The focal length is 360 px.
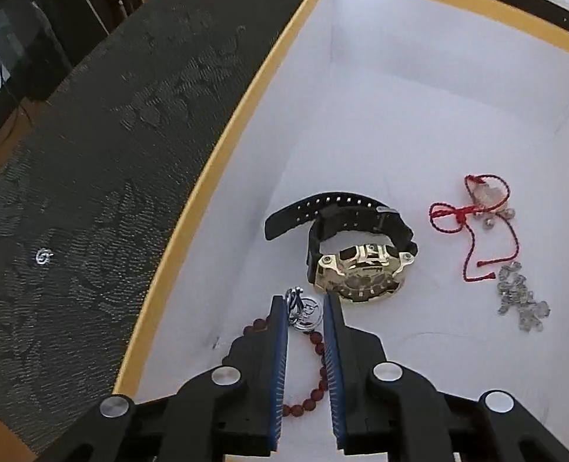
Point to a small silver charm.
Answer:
(304, 312)

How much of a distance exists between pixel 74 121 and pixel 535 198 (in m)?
0.427

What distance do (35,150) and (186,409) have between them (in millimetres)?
340

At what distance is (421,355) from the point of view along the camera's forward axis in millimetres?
207

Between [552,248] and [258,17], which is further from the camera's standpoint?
[258,17]

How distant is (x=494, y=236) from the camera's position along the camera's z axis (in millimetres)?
235

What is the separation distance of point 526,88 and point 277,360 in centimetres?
30.6

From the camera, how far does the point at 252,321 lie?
8.64 inches

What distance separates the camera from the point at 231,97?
0.301 m

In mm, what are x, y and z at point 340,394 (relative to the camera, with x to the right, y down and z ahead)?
(13, 39, 78)

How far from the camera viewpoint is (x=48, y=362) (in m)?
0.213

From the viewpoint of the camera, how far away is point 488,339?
20.7 centimetres

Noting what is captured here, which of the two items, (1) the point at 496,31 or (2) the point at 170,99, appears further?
(2) the point at 170,99

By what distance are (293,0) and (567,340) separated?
1.470 ft

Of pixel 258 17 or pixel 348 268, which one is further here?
pixel 258 17

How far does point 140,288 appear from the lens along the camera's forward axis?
236mm

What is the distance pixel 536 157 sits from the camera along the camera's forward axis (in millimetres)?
259

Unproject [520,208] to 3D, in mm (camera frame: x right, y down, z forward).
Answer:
(187, -16, 242)
